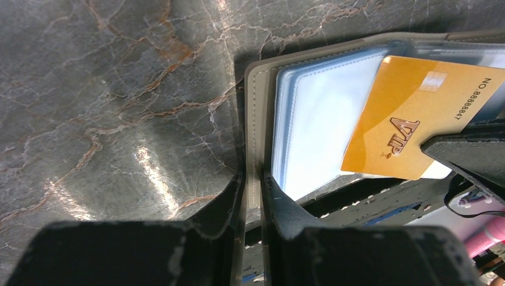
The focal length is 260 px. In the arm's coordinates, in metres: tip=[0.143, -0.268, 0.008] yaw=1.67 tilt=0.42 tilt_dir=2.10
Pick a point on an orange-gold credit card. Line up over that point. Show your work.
Orange-gold credit card: at (411, 114)
Where the gripper would land: (251, 171)
Offset right in the picture ≈ 0.084 m
Offset up in the picture ≈ 0.034 m
Picture right, in the arm's axes = (cos(yaw), sin(yaw)) = (cos(1.67), sin(1.67)) = (-0.099, 0.995)
Picture up, in the arm's axes = (-sin(yaw), cos(yaw)) = (-0.995, -0.099)
Move = offset right · picture right + offset up · picture up = 0.084 · (-0.099, 0.995) + 0.034 · (-0.995, -0.099) = (-0.042, 0.080) m
Target = tip + move = (0.143, -0.268) + (-0.042, 0.080) = (0.101, -0.188) m
Length of the move = √((-0.042)² + 0.080²) = 0.090 m
Lined up already (within 0.02 m)? 0.090 ≥ 0.02, so no
